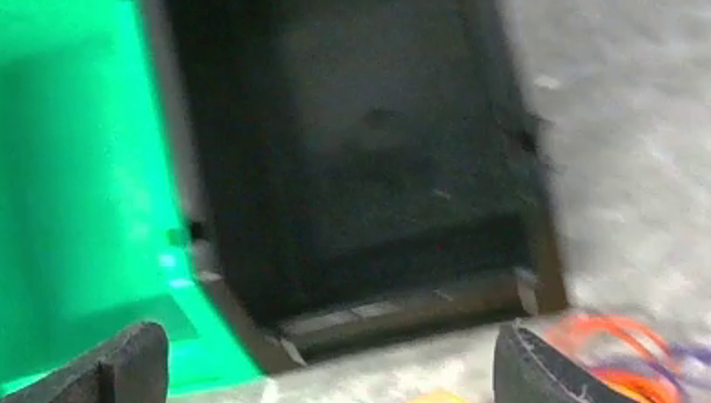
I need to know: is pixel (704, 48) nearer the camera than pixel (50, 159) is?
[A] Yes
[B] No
[A]
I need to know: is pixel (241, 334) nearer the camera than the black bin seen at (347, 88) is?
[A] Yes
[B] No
[A]
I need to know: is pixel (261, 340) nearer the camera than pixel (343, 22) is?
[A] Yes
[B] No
[A]
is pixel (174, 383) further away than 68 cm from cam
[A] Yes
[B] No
[B]
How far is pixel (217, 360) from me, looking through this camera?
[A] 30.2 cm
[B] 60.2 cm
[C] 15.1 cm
[A]
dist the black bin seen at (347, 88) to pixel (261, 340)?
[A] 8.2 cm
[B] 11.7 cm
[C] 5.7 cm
[B]
